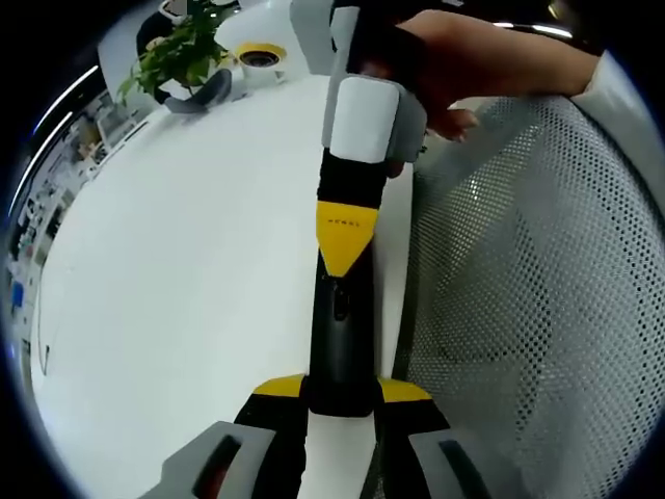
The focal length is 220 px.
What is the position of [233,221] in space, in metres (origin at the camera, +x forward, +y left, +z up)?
(0.181, 0.100, 0.040)

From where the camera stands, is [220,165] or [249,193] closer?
[249,193]

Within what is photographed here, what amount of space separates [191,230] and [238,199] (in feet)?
0.19

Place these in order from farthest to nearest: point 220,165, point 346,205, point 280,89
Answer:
1. point 280,89
2. point 220,165
3. point 346,205

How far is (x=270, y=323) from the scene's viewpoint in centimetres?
14.0

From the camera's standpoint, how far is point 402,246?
166 millimetres

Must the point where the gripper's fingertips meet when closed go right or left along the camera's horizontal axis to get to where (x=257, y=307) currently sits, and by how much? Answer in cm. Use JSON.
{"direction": "left", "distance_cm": 5.8}

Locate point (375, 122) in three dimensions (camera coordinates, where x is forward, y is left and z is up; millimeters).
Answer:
(60, -11, 47)

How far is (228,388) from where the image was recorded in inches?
4.66

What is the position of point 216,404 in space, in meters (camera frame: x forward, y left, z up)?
(0.112, 0.088, -0.097)

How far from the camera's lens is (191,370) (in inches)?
4.80

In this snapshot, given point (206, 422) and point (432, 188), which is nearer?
point (206, 422)

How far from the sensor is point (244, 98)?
35.0 cm

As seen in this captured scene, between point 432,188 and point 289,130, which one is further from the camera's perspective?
point 289,130

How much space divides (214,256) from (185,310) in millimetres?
53

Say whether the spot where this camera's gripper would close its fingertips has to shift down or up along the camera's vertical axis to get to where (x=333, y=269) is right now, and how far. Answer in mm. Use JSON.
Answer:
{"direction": "up", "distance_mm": 48}

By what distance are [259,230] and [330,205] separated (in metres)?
0.11

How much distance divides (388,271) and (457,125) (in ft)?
0.36

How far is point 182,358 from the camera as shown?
0.411ft

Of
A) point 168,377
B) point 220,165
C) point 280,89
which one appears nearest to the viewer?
point 168,377

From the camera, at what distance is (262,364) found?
12.7 cm

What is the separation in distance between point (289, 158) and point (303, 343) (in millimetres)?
195

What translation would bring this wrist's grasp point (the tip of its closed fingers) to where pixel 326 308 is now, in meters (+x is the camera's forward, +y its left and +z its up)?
(0.004, 0.007, 0.025)

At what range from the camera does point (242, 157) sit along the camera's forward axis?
0.23 m

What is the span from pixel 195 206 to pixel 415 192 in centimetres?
23.0

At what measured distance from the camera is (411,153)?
0.08 m

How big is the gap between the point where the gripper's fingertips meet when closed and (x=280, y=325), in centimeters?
4.4
